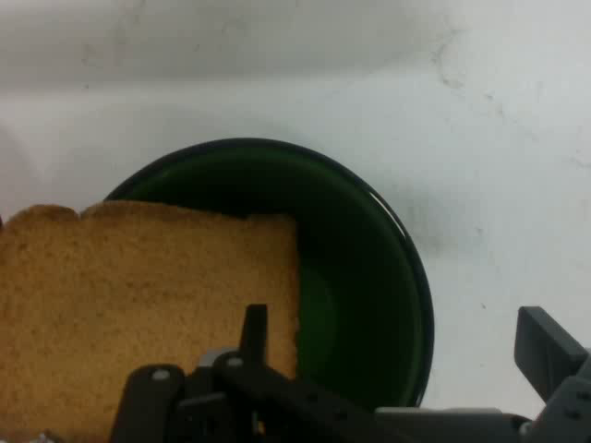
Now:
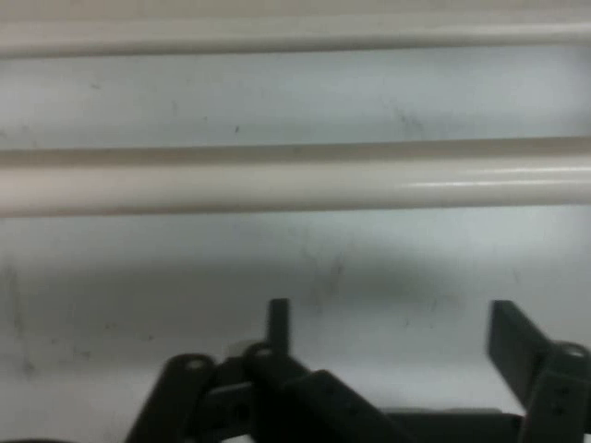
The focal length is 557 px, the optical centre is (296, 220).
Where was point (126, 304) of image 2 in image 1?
out of view
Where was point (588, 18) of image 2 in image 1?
out of view
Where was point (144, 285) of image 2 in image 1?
out of view
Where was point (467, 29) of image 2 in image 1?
out of view
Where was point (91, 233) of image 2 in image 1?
out of view
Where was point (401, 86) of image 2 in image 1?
out of view
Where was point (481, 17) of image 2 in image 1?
out of view
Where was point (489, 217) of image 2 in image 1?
out of view
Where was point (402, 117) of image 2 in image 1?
out of view
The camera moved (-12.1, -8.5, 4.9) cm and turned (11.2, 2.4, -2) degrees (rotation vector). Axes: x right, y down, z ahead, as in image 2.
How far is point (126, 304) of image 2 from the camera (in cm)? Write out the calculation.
Same point in image 1: out of view, so can't triangulate
Depth ≈ 26.9 cm
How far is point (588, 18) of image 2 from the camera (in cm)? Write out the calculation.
Same point in image 1: out of view, so can't triangulate
Depth ≈ 13.4 cm
